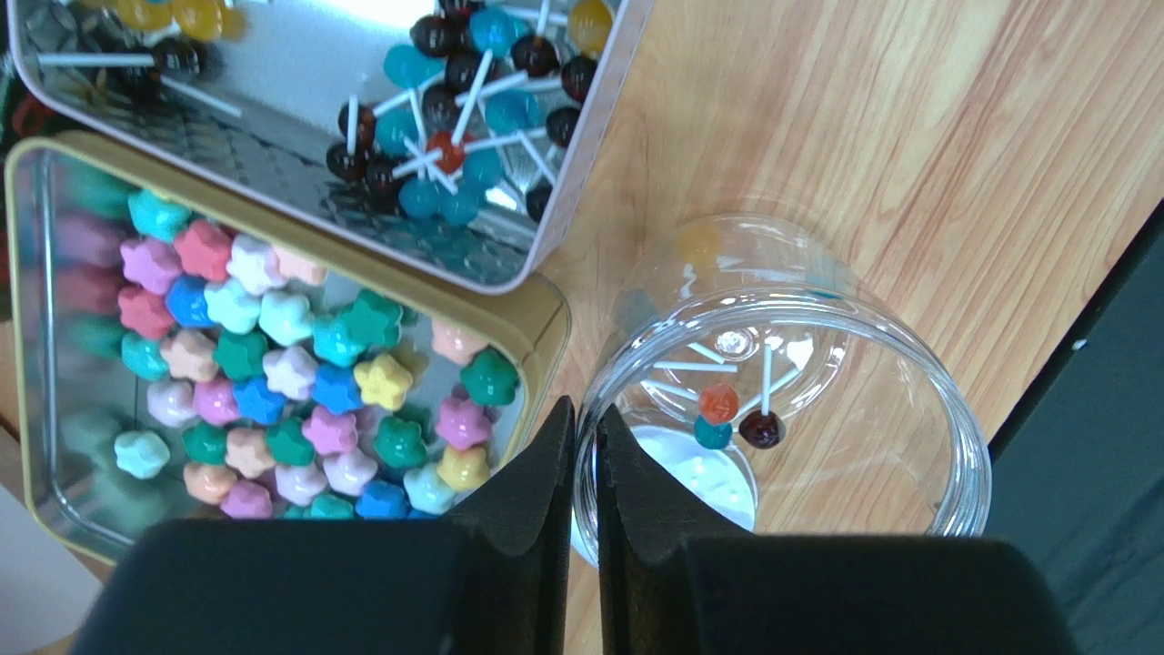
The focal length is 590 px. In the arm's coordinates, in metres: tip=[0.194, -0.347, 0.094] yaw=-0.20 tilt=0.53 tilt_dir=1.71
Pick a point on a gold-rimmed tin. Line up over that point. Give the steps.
Gold-rimmed tin: at (546, 307)
Going straight down, the gripper lands at: (630, 306)
Offset right in the picture ≈ -0.028 m
Offset up in the picture ≈ 0.002 m
Picture right, in the arm's axes = (cos(yaw), sin(yaw)) = (cos(-0.20), sin(-0.20)) = (0.980, -0.199)
Picture up, in the arm's axes = (-sin(yaw), cos(yaw)) = (0.199, 0.980)
Move = offset right × picture right + offset up × picture up = -0.028 × (0.980, -0.199) + 0.002 × (0.199, 0.980) = (-0.027, 0.008) m
Goal = tip + move = (0.194, -0.347) + (-0.027, 0.008) = (0.167, -0.339) m
Length of the move = √((-0.027)² + 0.008²) = 0.028 m
Already lined up (within 0.02 m)? 0.028 ≥ 0.02, so no
